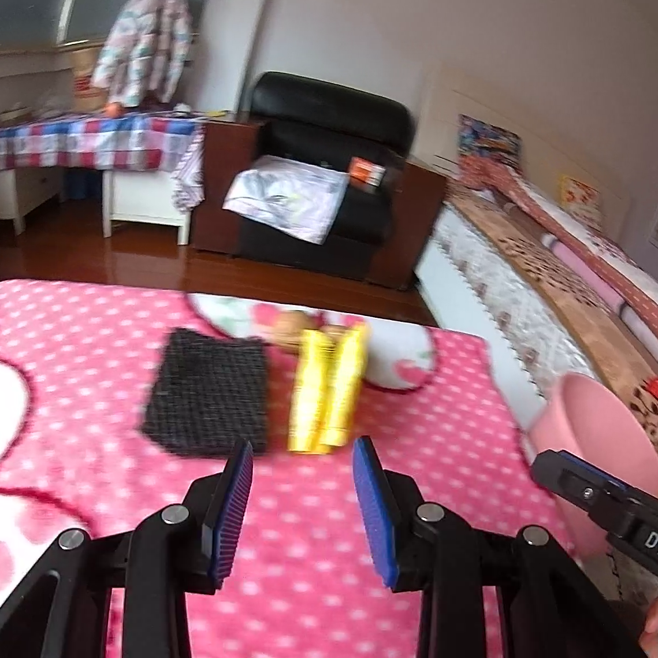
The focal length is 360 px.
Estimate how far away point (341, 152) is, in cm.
144.3
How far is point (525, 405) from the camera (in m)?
0.743
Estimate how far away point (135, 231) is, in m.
1.402
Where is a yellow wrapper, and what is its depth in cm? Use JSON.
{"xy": [348, 369], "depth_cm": 23.8}
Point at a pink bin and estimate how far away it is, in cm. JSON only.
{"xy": [585, 421], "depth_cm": 36.6}
